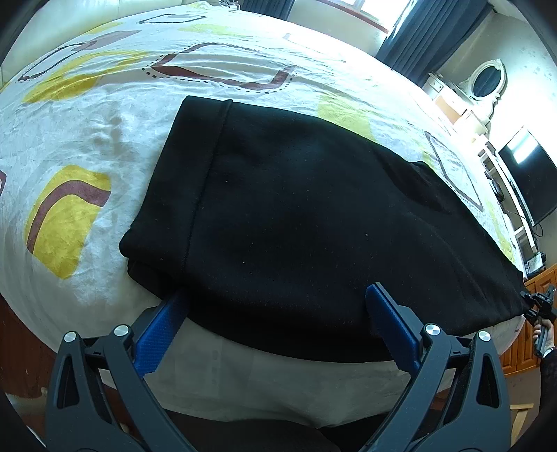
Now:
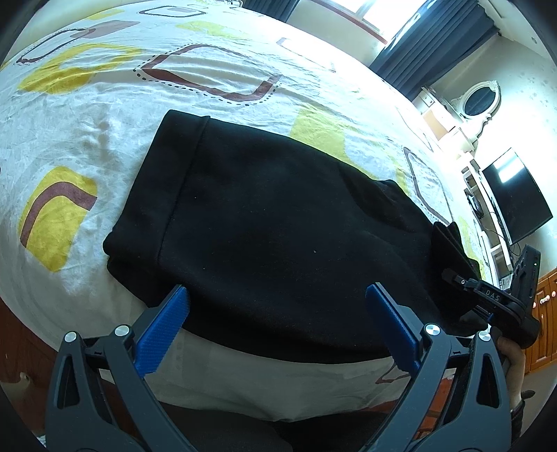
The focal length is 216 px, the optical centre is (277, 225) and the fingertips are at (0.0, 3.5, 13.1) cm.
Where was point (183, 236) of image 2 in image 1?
[215, 226]
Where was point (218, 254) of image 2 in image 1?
[257, 244]
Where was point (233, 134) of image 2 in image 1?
[259, 114]
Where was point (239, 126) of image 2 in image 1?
[264, 108]
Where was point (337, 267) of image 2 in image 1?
[388, 251]
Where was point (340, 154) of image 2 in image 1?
[368, 137]
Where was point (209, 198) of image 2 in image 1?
[241, 181]
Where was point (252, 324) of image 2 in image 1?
[304, 322]
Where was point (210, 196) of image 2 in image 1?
[242, 179]
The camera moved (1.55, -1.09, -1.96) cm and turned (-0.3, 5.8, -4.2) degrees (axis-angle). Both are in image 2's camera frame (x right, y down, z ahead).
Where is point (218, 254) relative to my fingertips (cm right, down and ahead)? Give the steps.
Same point in image 1: (257, 244)
Lens distortion: too large to triangulate
Depth by eye ~ 13.3 cm
Right of the camera ~ -3.8 cm
Down from the camera ~ 1.8 cm
From the fingertips = (right, down, depth) - fingertips = (-3.8, 1.8, 13.3) - (0.0, 3.5, 13.1) = (-3.8, -1.7, 0.2) cm
Between the fingers? maybe
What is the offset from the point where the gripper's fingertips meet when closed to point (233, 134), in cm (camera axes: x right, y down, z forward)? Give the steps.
Same point in image 1: (259, 114)
Lens distortion: too large to triangulate
Depth by eye ~ 17.7 cm
Right of the camera ~ -4.0 cm
Down from the camera ~ -8.2 cm
From the fingertips = (right, down, depth) - fingertips = (-4.0, -8.2, 17.7) - (0.0, 3.5, 13.1) = (-4.0, -11.7, 4.6) cm
Between the fingers? no
